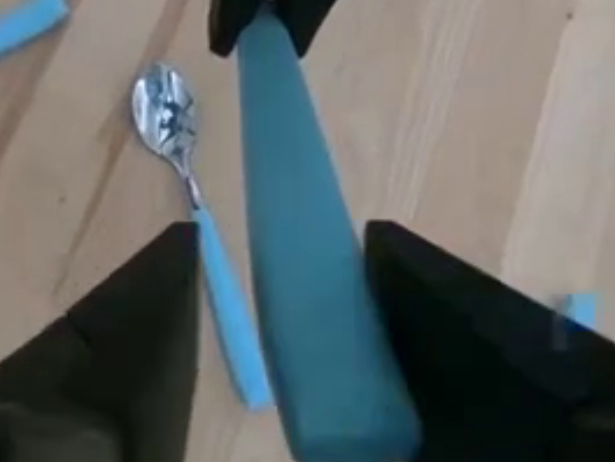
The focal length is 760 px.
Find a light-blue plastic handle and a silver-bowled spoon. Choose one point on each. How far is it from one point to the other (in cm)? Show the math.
Light-blue plastic handle: at (40, 12), depth ≈ 35.3 cm
Silver-bowled spoon: at (164, 113), depth ≈ 34.6 cm
Offset across the image ≈ 7.5 cm
Depth offset = 35.3 − 34.6 = 0.7 cm
Distance = √(offset across the image² + depth offset²) = √(7.5² + 0.7²) = 7.5 cm
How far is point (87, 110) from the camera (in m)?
0.351
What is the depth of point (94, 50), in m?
0.359
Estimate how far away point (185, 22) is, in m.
0.369
